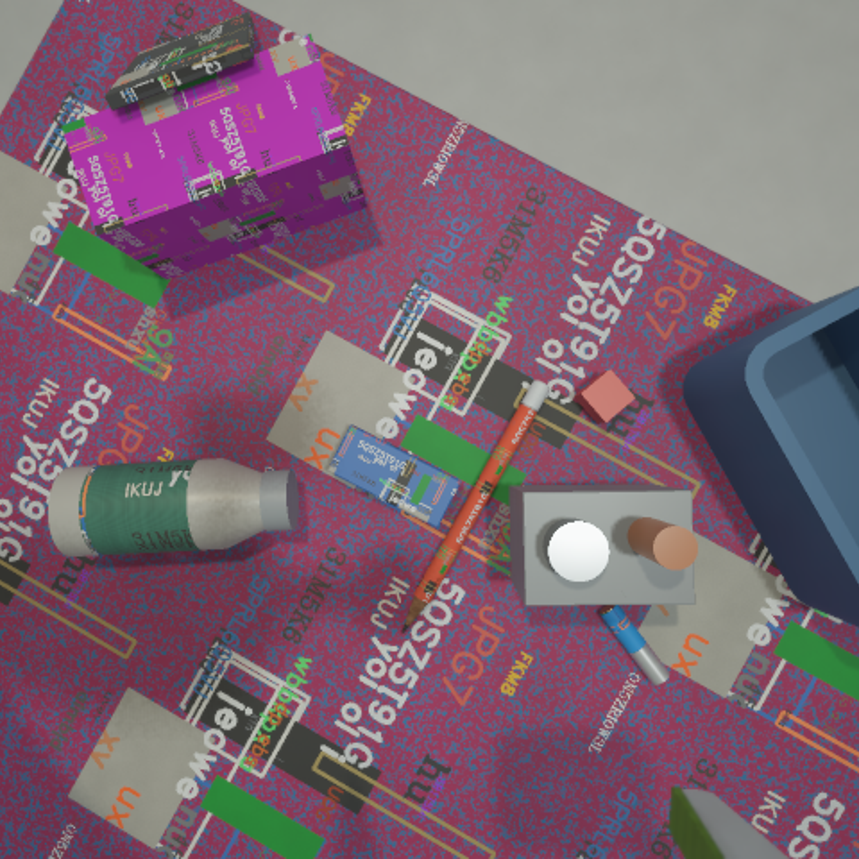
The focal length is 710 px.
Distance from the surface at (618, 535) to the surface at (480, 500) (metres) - 0.077 m
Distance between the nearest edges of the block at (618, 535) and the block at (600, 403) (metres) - 0.031 m
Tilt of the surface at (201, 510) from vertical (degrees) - 86 degrees
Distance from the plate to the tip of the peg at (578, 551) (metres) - 0.016 m
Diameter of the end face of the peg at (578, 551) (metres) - 0.025 m
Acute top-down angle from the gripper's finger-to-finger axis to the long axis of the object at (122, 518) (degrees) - 4 degrees
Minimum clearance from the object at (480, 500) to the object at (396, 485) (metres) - 0.006 m
